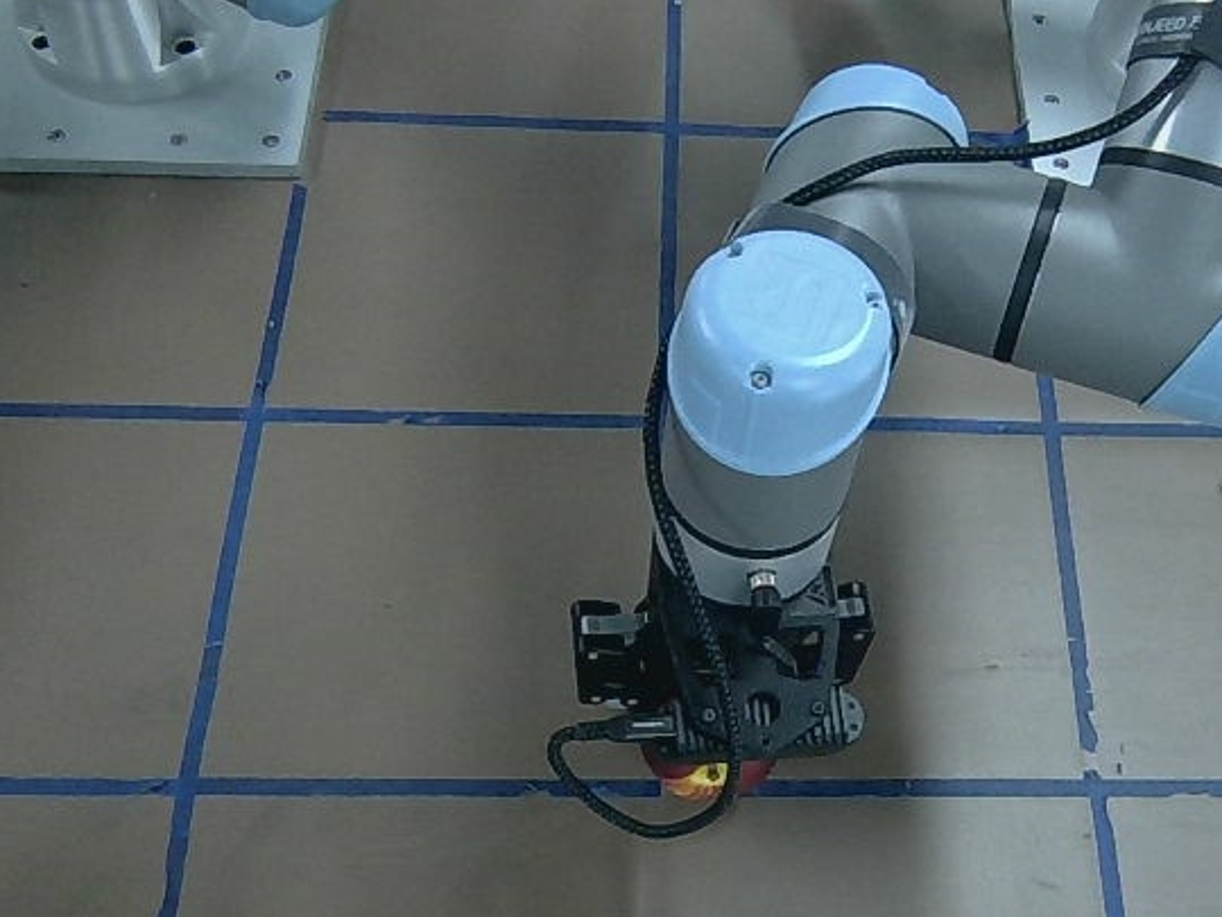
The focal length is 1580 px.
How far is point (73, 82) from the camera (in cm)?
105.3
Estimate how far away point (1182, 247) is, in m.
0.591
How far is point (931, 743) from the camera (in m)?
0.871
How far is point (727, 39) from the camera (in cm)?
114.2
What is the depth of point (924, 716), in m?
0.880
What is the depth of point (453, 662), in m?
0.886
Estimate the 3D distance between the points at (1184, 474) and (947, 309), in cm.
41.0
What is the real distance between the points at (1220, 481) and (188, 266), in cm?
66.8
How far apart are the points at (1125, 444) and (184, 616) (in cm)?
57.0
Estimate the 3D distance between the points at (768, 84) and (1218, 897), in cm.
63.1
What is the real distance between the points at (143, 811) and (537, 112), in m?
0.541
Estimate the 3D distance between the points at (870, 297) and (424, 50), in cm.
69.3
